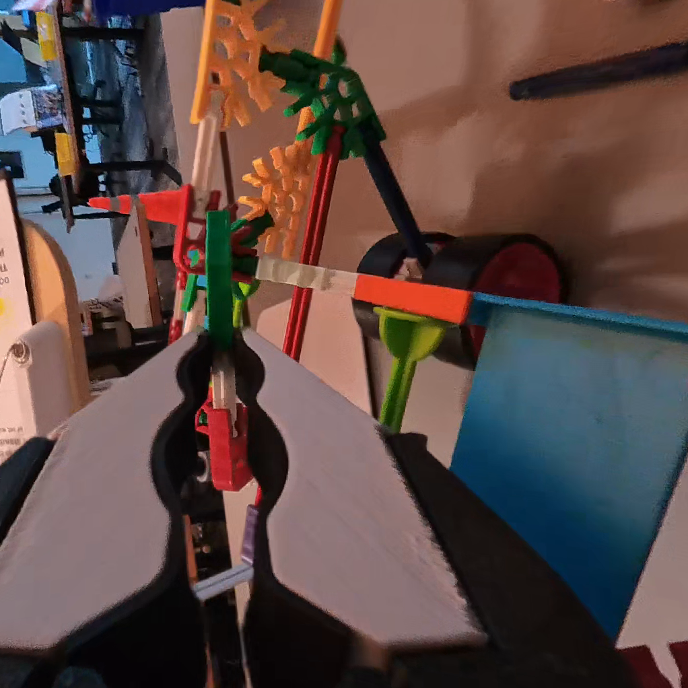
(1) What's the distance from my viewpoint to point (32, 322) (meters)?
Solution: 0.253
(2) Could you estimate how far point (186, 608) is from the camera (meters)?
Solution: 0.072
(3) Point (33, 316) farther than point (27, 645) by (meters)?
Solution: 0.201
(4) Say which is nearer to the lens: point (429, 543) or point (208, 604).
Solution: point (429, 543)
(5) Find the real distance, not the image one, between point (565, 573) and point (186, 608). Answer in meters.
Solution: 0.069
(6) What's the distance to point (565, 573) from the camera position (meters)?
Solution: 0.104
(7) Could you work out the distance between point (33, 316) and point (32, 322) (meters)?
Solution: 0.003
